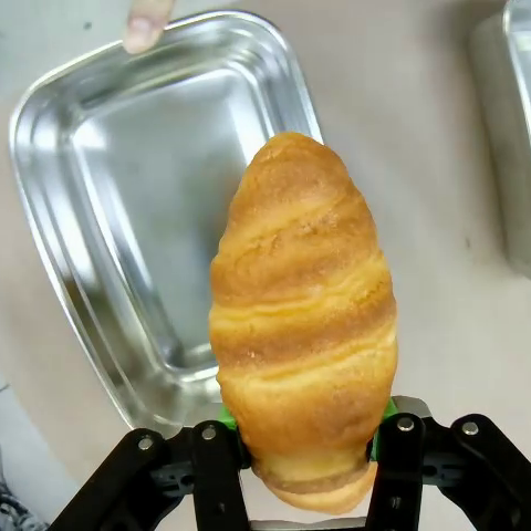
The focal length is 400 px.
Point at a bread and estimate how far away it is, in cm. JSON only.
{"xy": [303, 314], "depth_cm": 10.1}
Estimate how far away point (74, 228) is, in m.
0.181
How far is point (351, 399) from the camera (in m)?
0.100
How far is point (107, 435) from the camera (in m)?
0.245
